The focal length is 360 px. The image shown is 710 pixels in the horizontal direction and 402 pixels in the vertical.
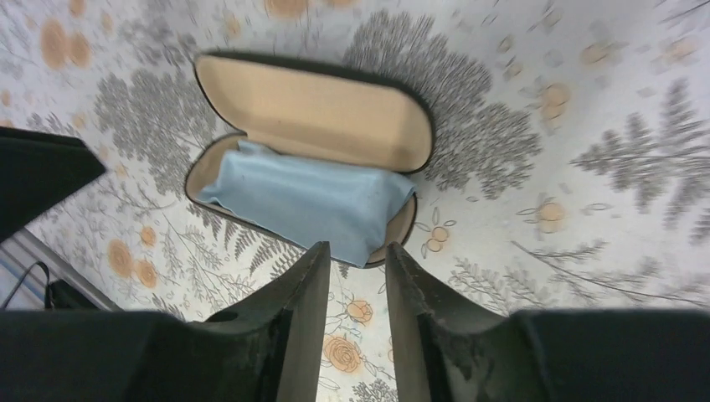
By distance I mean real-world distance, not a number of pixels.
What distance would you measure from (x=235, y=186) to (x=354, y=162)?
0.276 ft

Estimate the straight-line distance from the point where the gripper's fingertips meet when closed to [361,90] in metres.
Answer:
0.08

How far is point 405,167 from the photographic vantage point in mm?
210

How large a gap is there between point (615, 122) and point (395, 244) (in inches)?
4.96

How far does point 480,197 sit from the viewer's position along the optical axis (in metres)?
0.20

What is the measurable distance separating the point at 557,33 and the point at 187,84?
25.8 centimetres

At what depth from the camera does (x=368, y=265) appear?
0.630ft

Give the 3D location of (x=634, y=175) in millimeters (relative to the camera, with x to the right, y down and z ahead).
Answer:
(133, -14, 173)

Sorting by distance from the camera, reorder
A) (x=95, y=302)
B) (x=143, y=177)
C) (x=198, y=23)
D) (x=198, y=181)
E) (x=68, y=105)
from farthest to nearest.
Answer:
(x=95, y=302)
(x=68, y=105)
(x=143, y=177)
(x=198, y=23)
(x=198, y=181)

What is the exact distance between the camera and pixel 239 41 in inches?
10.16

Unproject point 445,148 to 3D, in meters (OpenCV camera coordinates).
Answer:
(0.050, -0.033, 0.209)

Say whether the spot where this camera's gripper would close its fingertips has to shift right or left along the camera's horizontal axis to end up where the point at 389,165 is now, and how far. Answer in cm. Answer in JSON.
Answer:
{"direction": "right", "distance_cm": 1.9}

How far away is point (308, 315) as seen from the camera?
0.10 meters

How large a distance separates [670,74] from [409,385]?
0.18 m

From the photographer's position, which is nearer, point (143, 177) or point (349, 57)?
point (349, 57)

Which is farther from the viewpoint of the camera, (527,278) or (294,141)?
(294,141)

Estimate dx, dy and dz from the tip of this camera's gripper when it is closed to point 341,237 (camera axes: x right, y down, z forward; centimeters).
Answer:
(-0.9, 0.0, 5.1)

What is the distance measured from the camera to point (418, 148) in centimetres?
20.1

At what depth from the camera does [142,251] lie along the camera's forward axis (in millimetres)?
345

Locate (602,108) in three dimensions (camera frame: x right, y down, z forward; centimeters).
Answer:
(11.8, -4.7, 17.4)

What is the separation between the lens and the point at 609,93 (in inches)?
6.75

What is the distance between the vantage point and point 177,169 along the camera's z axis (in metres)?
0.31

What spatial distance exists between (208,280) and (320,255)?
22.2 centimetres

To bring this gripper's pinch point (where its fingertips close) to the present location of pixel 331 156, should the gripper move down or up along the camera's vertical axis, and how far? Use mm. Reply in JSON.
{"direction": "up", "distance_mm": 51}

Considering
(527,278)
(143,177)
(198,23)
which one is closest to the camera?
(527,278)

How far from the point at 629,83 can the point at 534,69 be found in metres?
0.04

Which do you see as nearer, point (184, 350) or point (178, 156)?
point (184, 350)
